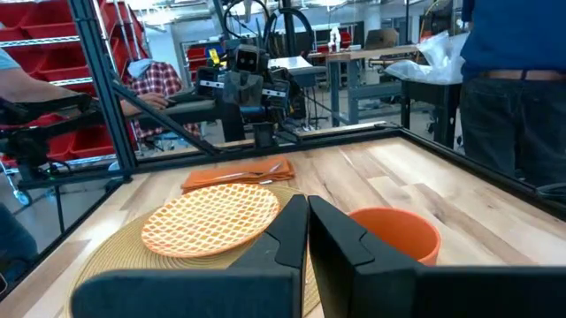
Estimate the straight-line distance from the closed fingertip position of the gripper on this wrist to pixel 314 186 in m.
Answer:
0.421

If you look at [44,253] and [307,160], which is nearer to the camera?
[44,253]

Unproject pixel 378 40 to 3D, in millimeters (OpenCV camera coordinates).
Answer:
(939, -1162, 2760)

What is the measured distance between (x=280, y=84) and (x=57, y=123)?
558 mm

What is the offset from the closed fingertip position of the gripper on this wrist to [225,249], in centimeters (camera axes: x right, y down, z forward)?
(-8.1, 9.5, 25.1)

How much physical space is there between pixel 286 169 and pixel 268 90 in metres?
0.168

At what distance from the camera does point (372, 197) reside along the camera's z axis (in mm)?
469

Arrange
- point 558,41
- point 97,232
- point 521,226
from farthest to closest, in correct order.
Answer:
point 558,41 → point 97,232 → point 521,226

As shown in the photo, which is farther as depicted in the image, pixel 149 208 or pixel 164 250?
pixel 149 208

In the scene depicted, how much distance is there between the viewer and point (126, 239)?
0.425 metres

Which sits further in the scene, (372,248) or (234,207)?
(234,207)

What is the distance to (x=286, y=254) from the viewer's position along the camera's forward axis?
0.062 meters

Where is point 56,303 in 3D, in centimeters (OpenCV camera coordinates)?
(-25.7, 16.4, 32.3)

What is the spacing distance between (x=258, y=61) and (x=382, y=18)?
3.327 meters

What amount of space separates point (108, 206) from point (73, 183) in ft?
0.722

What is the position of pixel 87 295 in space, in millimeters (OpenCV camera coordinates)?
(-24, 16, 34)

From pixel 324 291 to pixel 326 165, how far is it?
541mm

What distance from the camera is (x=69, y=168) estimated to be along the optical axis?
2.451ft

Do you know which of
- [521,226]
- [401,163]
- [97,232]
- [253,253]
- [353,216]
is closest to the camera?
[253,253]

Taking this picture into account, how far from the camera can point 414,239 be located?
0.763 ft

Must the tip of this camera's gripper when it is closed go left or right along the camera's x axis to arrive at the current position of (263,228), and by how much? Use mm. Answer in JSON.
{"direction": "left", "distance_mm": 36}

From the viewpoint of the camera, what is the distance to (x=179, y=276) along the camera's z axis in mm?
34

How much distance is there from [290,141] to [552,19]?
83.0 centimetres

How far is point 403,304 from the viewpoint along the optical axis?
1.61 inches

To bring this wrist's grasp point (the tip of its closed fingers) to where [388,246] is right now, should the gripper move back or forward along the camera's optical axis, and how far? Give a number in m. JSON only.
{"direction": "back", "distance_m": 0.043}

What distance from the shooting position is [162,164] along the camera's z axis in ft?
2.352

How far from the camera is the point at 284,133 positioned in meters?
0.756
